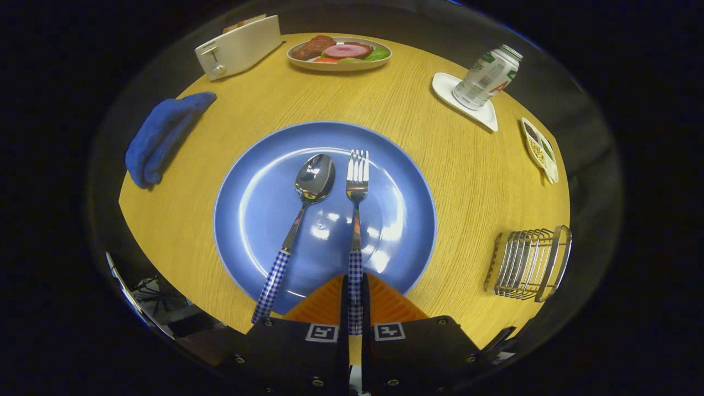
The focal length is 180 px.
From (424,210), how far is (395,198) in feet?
0.103

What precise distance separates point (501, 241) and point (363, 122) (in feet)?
0.823

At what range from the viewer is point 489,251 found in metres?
0.178

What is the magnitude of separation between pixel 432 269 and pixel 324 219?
0.130 metres

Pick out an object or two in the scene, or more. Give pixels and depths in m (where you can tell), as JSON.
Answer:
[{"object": "folded blue cloth", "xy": [162, 138]}, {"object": "spoon", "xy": [309, 192], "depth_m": 0.164}, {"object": "white toaster", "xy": [238, 45]}, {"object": "wire cutlery holder", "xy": [528, 263]}, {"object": "fork", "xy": [357, 187], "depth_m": 0.175}, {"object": "round blue plate", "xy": [264, 221], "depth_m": 0.161}]

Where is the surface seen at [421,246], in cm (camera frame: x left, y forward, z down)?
(-6.3, 15.1, 5.0)

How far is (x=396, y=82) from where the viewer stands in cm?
23.6

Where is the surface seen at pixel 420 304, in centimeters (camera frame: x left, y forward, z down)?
(-7.5, 15.7, 13.3)

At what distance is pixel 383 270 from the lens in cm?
15.5

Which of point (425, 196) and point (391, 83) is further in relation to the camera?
point (391, 83)

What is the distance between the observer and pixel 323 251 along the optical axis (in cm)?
16.0

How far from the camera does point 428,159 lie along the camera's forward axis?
0.655 ft

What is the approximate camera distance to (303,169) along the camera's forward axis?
167mm

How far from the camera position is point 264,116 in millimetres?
202

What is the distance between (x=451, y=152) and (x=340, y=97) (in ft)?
0.565

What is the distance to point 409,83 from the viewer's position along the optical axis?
23.9 cm

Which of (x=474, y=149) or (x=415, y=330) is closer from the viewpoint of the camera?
(x=415, y=330)

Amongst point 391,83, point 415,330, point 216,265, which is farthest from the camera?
point 391,83
